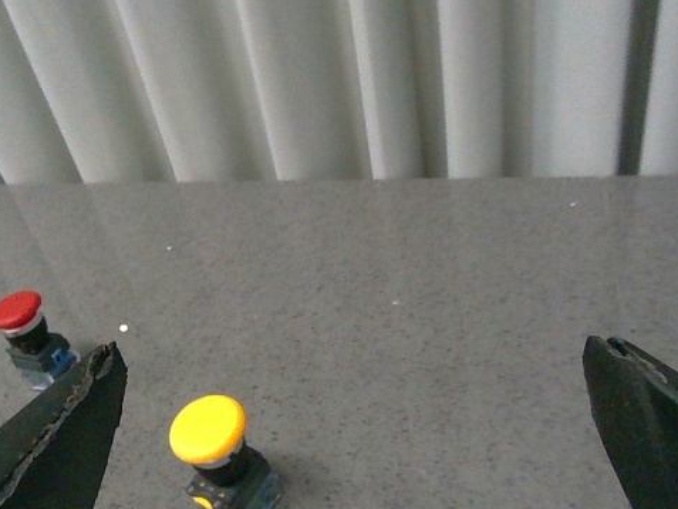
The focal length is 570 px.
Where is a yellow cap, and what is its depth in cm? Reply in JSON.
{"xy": [208, 430], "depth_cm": 27.2}
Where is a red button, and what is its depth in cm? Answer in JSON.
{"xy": [14, 309], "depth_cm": 40.5}
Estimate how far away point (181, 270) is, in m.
0.53
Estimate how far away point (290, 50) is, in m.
0.59
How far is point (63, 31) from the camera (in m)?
0.65
